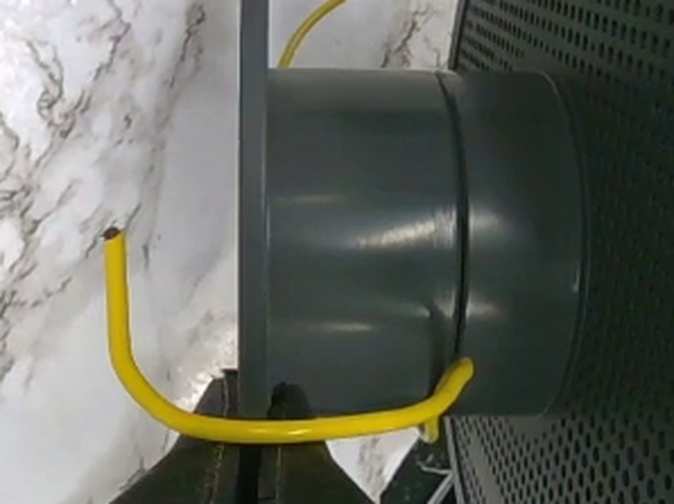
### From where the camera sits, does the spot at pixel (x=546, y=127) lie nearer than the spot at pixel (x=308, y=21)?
Yes.

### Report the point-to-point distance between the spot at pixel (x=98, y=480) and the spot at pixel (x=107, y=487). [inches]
0.2

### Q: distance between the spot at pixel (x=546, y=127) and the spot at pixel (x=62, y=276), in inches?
8.7

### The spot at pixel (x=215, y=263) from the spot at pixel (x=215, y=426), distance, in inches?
9.3

